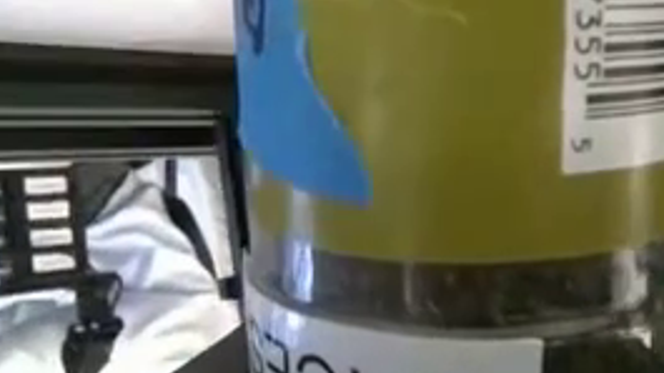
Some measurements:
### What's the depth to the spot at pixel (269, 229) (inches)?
2.8in

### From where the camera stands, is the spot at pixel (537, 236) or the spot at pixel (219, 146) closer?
the spot at pixel (537, 236)

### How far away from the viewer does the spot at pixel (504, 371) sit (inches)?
2.5in

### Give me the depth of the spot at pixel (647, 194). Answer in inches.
2.5in

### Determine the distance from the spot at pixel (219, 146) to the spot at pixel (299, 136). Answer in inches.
8.2in

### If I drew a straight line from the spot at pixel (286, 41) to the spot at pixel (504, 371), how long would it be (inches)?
1.2in

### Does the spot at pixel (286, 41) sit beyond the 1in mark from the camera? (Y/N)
Y

